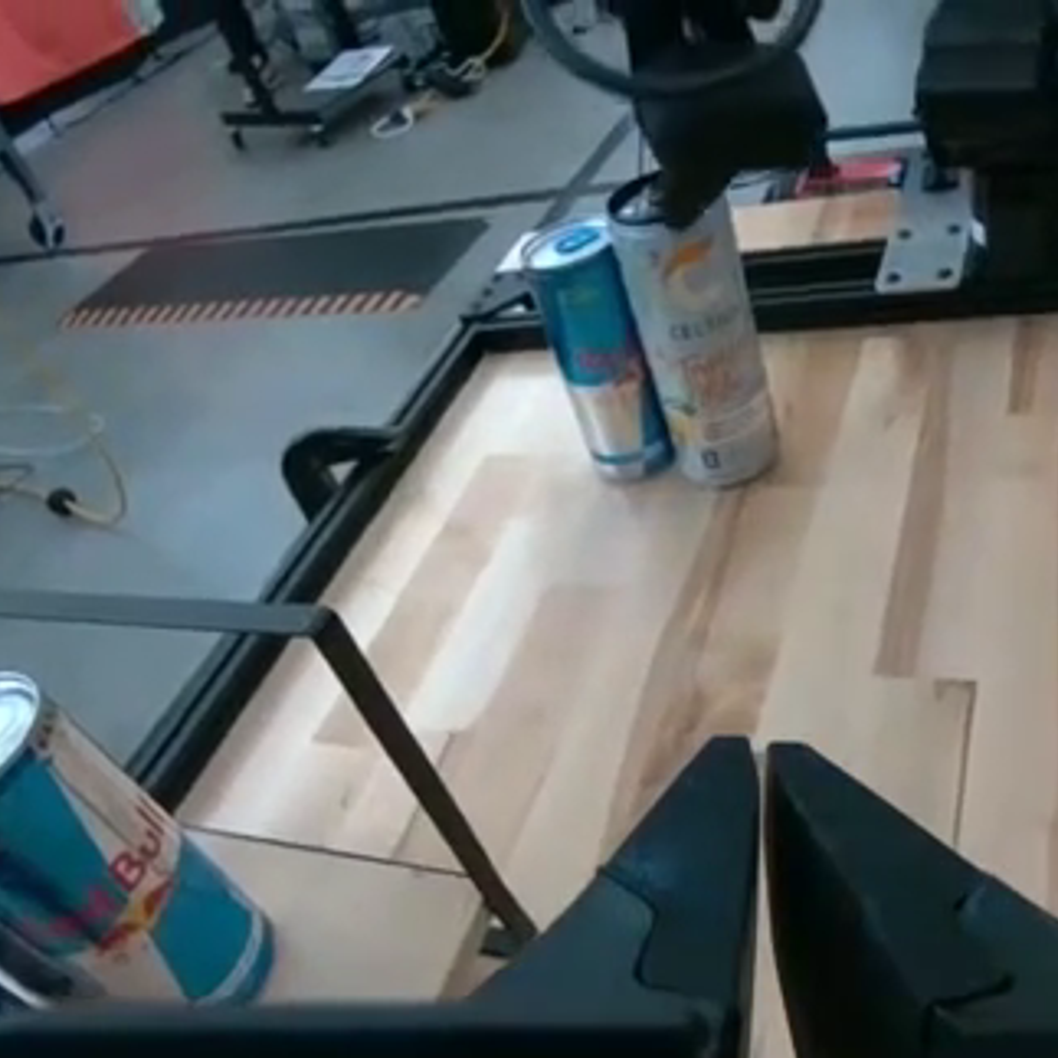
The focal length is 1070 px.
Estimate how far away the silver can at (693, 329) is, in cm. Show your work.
True size ≈ 5.4 cm
Opposite edges: (644, 342), (752, 315)
Apparent size = sqrt((752 - 644)^2 + (342 - 315)^2) = 111 px
Distance = focal length * true size / apparent size = 1070 * 5.4 / 111 = 52.1 cm
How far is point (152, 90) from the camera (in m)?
5.060
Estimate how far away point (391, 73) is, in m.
4.175
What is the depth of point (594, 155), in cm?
323.1
